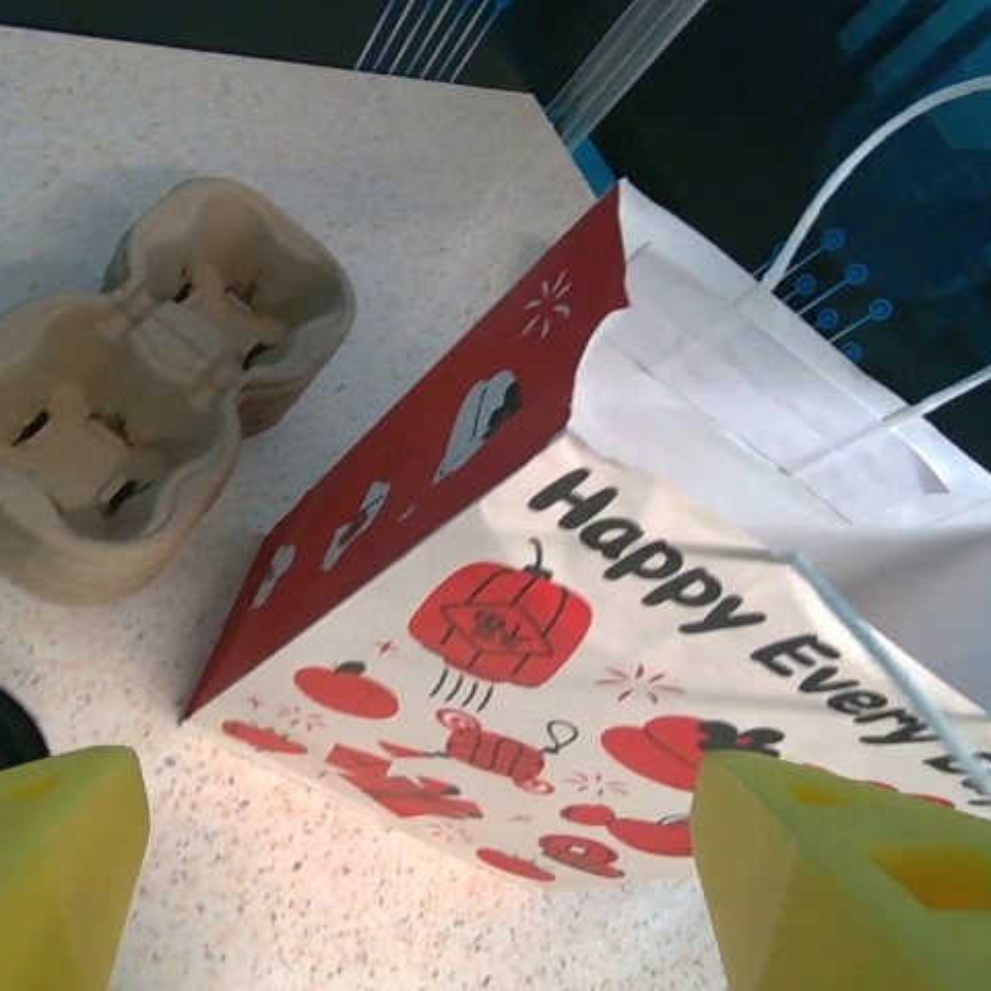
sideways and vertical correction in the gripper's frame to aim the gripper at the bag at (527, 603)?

2.9 cm right and 5.2 cm down

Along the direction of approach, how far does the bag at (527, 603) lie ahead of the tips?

11.3 cm

